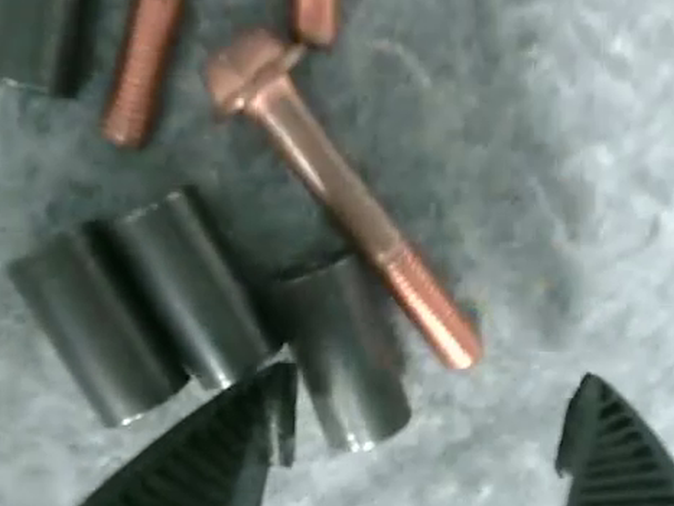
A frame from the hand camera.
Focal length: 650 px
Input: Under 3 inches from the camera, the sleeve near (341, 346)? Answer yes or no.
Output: No
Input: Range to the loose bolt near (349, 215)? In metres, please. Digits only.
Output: 0.118
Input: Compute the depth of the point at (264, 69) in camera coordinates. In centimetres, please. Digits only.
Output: 10.8
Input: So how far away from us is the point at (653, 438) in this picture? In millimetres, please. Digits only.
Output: 102
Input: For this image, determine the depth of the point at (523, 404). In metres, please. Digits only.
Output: 0.133
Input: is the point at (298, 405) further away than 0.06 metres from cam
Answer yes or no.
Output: Yes
